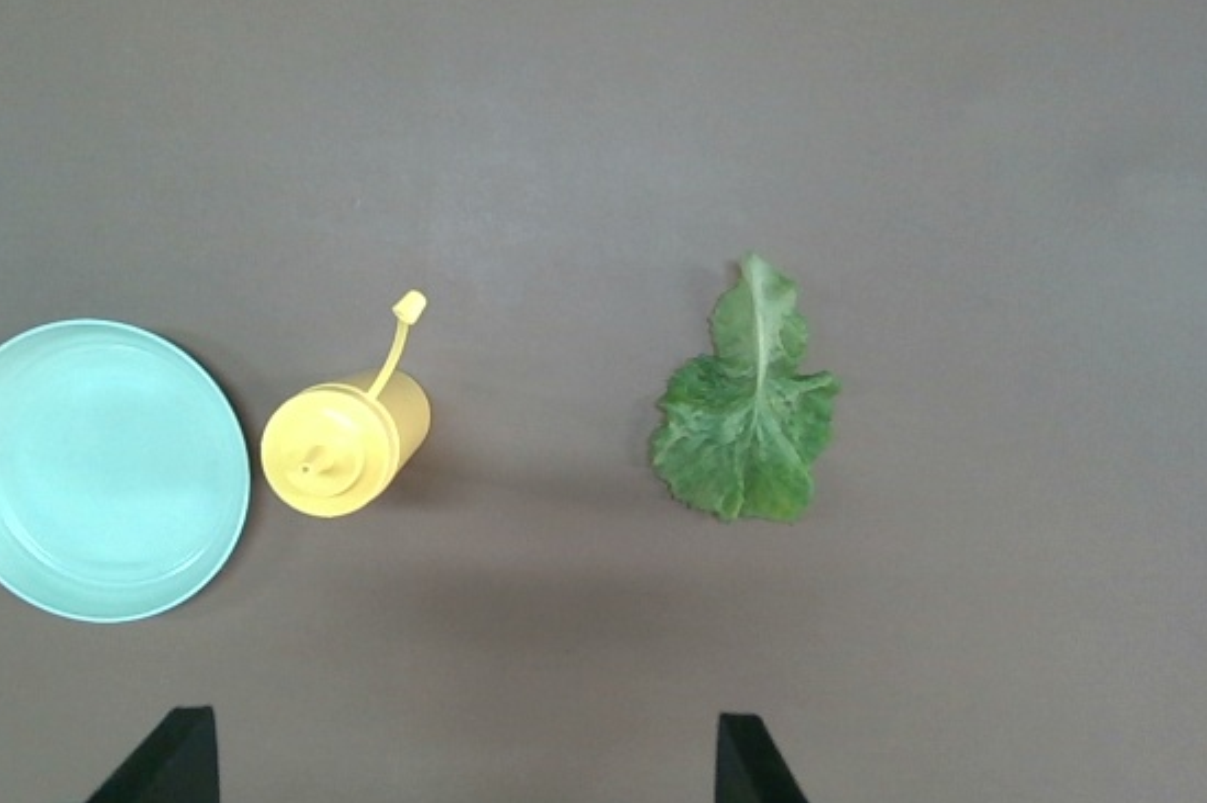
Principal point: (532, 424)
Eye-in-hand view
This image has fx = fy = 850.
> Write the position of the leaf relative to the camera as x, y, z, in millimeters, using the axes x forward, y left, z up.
550, -134, -11
